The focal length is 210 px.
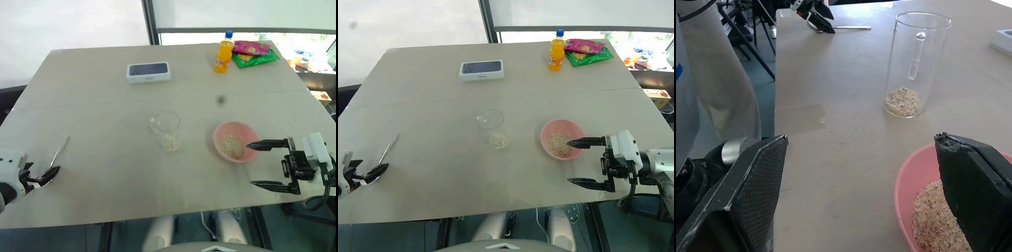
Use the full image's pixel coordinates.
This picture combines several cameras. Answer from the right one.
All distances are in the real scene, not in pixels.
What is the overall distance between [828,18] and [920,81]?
1.435 ft

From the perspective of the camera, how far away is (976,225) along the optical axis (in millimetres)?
69

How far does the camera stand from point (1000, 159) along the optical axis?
0.067 metres

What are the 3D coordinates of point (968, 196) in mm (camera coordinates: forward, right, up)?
(72, 45, -25)

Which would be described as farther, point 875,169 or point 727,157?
point 727,157

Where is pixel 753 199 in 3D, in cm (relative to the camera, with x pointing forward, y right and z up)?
(6.4, -2.8, -2.3)

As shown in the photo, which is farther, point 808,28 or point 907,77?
point 808,28

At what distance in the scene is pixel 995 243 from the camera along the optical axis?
0.063 m

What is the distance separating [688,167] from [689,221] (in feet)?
1.077

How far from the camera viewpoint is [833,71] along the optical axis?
0.409m

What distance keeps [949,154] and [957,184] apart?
0.012m

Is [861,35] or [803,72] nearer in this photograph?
[803,72]

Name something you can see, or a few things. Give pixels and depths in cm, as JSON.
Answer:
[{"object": "little oatmeal", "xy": [902, 102], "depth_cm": 30.7}]

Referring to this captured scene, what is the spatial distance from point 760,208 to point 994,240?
0.075m

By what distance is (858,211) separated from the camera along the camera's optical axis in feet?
0.676

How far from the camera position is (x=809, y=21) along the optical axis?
53.0 cm

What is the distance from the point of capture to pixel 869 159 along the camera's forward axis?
25.5 cm

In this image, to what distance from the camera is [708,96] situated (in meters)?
0.782
